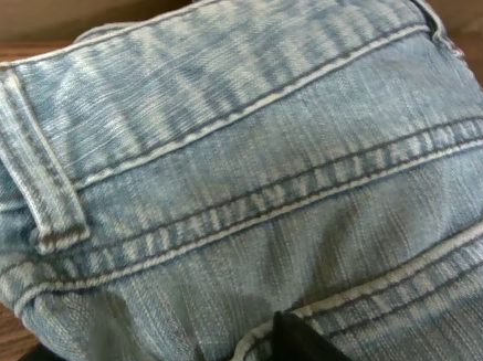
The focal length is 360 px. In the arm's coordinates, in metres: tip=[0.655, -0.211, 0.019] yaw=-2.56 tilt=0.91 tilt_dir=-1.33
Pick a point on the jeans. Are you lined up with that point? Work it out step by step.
Jeans: pixel (250, 160)
Spot straight below the gripper: (190, 329)
Gap right in the picture ≈ 0.007 m
Gap up in the picture ≈ 0.042 m
Picture right, in the arm's axes = (cos(yaw), sin(yaw)) = (cos(-2.56), sin(-2.56)) = (-0.836, -0.549)
Picture up, in the arm's axes = (-sin(yaw), cos(yaw)) = (0.549, -0.836)
Move = gap right * picture right + gap up * picture up = 0.007 * (-0.836, -0.549) + 0.042 * (0.549, -0.836) = (0.017, -0.039) m
Goal = tip + move = (0.655, -0.211) + (0.017, -0.039) = (0.672, -0.250) m
Distance to move = sqrt(0.017^2 + (-0.039)^2) = 0.043 m
Lined up (within 0.02 m)? 0.043 >= 0.02, so no
